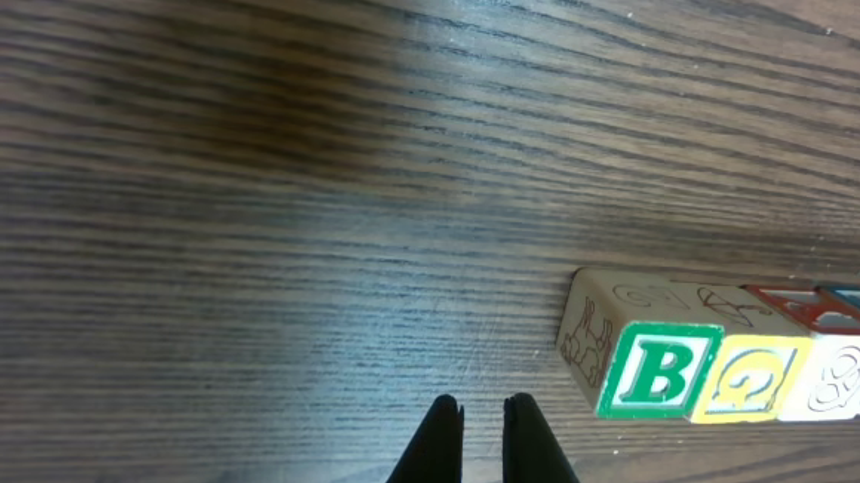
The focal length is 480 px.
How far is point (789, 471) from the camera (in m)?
0.204
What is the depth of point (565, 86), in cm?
12.0
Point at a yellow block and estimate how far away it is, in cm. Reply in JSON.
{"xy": [759, 362], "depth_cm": 13.0}
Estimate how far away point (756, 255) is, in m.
0.153
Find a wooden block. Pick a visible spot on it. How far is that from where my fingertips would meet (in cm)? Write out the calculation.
Where the fingertips would meet: pixel (471, 420), depth ≈ 9.5 cm
Wooden block: pixel (845, 366), depth ≈ 13.7 cm
Ahead = object depth - fingertip depth = 13.7 - 9.5 = 4.2 cm
Right of the fingertips ≈ 10.7 cm
Down from the fingertips ≈ 0.0 cm
Straight-line distance = √(ahead² + right² + down²) = √(4.2² + 10.7² + 0.0²) = 11.5 cm
